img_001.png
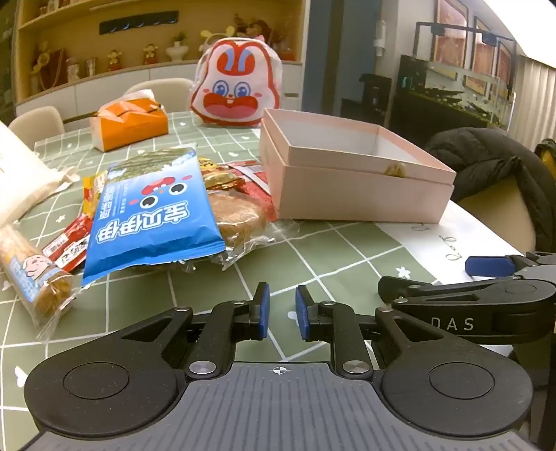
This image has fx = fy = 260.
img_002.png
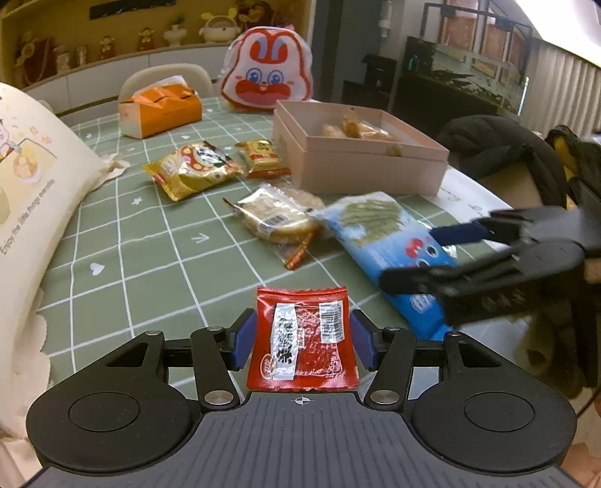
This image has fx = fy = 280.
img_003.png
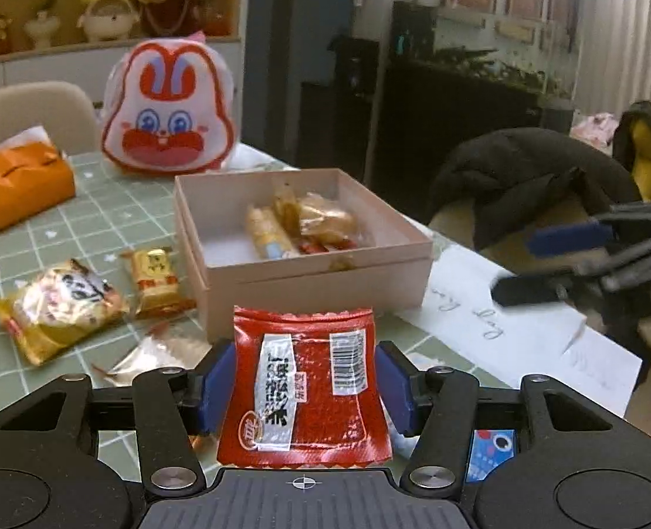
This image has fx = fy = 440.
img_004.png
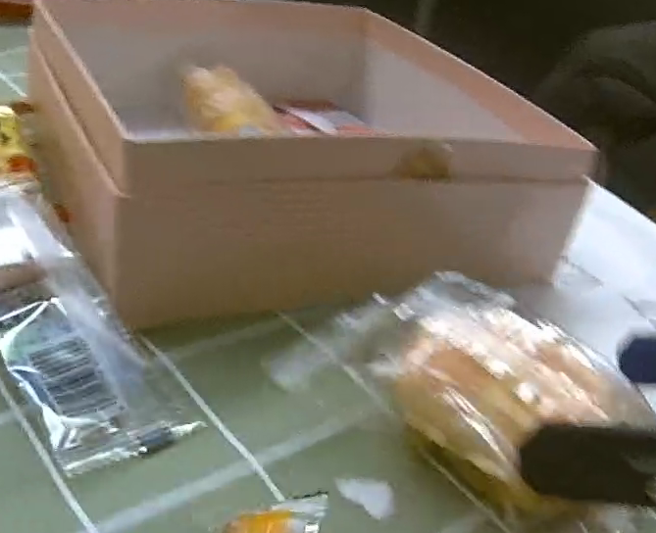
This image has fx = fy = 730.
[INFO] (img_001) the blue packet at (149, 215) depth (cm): 15.1
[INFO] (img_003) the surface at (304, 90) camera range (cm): 238.0
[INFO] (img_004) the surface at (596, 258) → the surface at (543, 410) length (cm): 19.6
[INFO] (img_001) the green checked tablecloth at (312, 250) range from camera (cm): 21.2
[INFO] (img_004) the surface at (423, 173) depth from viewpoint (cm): 26.9
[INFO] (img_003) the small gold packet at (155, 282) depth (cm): 35.3
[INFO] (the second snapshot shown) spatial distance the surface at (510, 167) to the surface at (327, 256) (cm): 65.1
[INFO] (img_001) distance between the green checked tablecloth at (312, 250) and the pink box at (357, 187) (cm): 7.5
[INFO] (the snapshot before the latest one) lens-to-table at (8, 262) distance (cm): 37.8
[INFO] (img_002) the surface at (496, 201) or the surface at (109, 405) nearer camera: surface at (109, 405)
